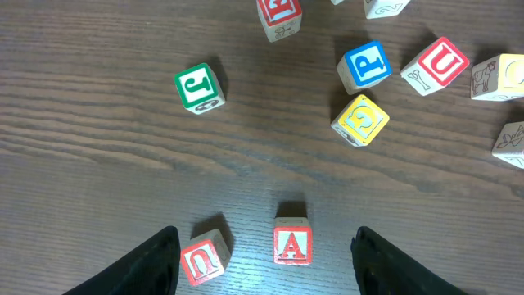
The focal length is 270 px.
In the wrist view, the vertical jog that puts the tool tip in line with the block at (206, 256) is 9.9 centimetres down.
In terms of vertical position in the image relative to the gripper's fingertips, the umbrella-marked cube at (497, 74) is further up.
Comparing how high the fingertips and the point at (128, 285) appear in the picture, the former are higher.
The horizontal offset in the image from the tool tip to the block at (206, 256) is 4.5 centimetres left.
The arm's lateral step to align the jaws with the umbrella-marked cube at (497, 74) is 18.1 centimetres right.
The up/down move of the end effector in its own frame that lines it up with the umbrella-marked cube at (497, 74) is 3.3 centimetres up.
